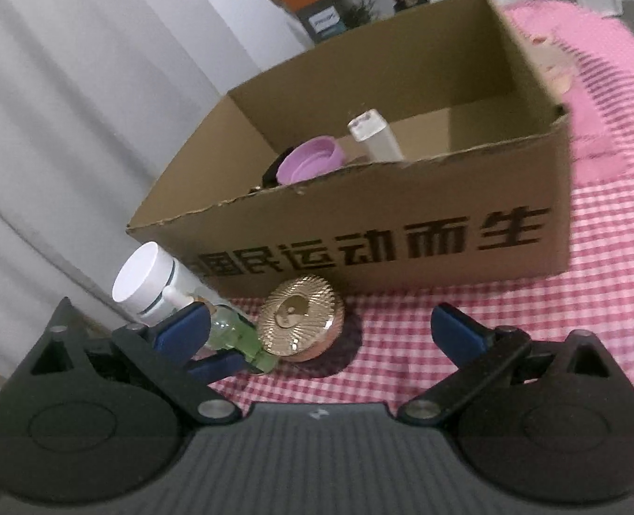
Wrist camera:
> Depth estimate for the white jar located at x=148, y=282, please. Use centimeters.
20.7 centimeters
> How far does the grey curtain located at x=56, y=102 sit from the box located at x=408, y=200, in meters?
1.306 meters
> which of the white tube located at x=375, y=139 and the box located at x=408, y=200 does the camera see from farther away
the white tube
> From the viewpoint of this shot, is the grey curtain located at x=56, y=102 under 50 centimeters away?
no
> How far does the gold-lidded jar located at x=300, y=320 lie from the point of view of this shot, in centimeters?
20.8 centimeters
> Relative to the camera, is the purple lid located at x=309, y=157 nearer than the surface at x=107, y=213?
yes
